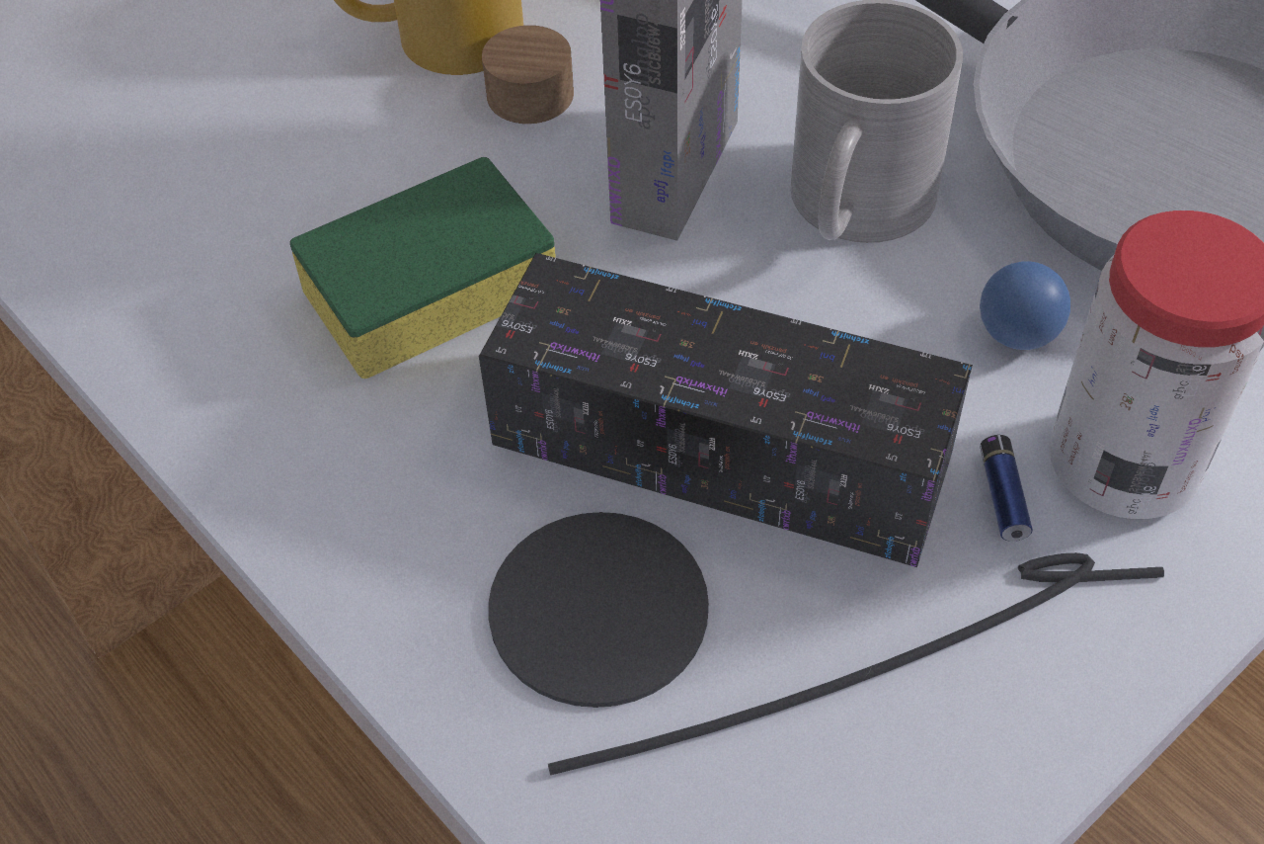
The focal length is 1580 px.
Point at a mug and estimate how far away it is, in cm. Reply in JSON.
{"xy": [873, 131], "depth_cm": 76.4}
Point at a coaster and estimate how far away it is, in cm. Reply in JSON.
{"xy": [598, 609], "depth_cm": 68.8}
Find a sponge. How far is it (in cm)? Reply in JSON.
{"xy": [420, 265], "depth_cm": 76.9}
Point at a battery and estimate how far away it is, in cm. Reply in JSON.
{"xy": [1005, 488], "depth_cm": 71.0}
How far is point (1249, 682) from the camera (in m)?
1.574
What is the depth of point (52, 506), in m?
1.440
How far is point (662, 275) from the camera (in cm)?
81.3
